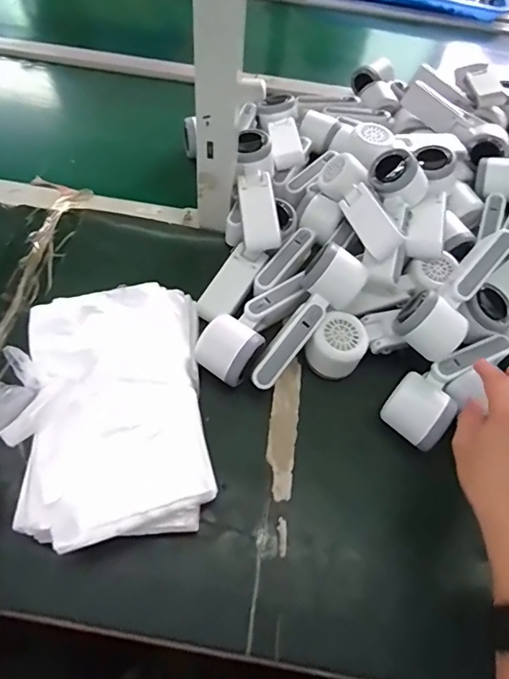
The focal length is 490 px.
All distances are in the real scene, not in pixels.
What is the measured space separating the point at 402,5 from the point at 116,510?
42.69 inches

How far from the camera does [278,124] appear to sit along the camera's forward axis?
0.66 m

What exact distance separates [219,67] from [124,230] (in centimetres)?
23.6

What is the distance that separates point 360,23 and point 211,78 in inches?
30.50

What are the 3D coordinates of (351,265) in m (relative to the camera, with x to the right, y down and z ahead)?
(0.100, -0.079, 0.498)

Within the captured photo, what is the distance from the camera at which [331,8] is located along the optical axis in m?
0.96

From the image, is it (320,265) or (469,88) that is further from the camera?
(469,88)

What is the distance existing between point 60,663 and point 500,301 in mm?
631

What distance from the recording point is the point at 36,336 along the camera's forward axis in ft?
1.58

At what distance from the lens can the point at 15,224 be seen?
1.975 feet

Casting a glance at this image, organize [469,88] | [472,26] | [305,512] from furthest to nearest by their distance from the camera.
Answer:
[472,26] → [469,88] → [305,512]

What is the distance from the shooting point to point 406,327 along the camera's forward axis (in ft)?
1.63

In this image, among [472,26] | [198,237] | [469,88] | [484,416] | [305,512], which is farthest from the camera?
[472,26]

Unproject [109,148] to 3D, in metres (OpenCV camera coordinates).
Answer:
(-0.514, -0.678, 1.627)

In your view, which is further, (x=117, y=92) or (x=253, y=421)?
(x=117, y=92)

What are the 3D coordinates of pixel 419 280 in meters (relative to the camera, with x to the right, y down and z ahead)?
(0.188, -0.071, 0.556)

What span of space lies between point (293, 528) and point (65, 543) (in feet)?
0.63

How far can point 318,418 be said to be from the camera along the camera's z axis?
1.736ft

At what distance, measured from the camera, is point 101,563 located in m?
0.46

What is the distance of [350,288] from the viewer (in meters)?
0.50

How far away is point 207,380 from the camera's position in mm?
524

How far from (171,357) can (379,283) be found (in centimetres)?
23.5
